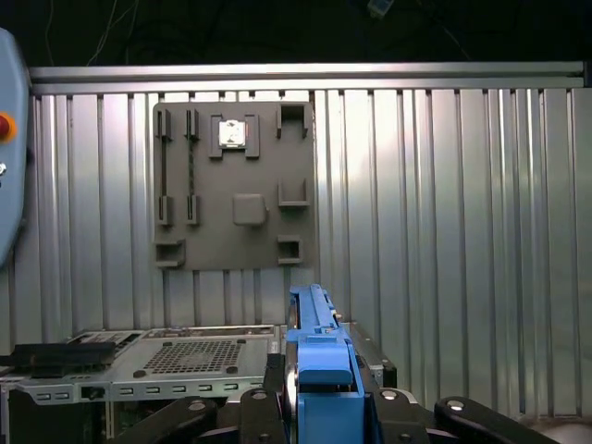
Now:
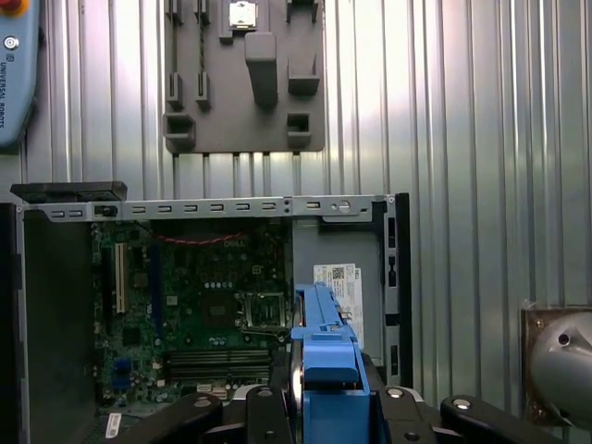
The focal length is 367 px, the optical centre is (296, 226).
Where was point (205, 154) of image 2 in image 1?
[195, 272]
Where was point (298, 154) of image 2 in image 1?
[288, 270]
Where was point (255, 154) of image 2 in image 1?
[246, 271]
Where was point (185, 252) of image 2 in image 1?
hidden
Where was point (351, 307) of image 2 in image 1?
out of view
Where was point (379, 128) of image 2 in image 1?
[370, 241]
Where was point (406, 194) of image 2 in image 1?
[393, 370]
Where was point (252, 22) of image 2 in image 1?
[242, 141]
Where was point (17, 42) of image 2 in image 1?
[4, 167]
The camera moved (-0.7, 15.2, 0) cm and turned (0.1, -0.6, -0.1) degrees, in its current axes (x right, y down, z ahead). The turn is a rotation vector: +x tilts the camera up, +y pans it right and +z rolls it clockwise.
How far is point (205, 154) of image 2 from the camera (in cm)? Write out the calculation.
Match in image 1: (195, 272)
Lens distortion: small
Corrected for the turn = (195, 272) rotated by (-0.1, 0.6, 0.1) degrees = (199, 272)
Disparity in y = 272 − 154 = 118 px
Pixels from centre = 272 − 226 = 46 px
Depth = (focal length × move down − pixels from centre × move ahead) / disparity = (367 × 15.2 − 46 × 0) / 118 = (5578.4 − 0) / 118 = 5578.4 / 118 = 47.3 cm
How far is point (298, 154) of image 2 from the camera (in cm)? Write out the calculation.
Match in image 1: (288, 270)
Lens distortion: small
Corrected for the turn = (288, 270) rotated by (-0.1, 0.6, 0.1) degrees = (292, 271)
Disparity in y = 271 − 154 = 117 px
Pixels from centre = 271 − 226 = 45 px
Depth = (focal length × move down − pixels from centre × move ahead) / disparity = (367 × 15.2 − 45 × 0) / 117 = (5578.4 − 0) / 117 = 5578.4 / 117 = 47.7 cm
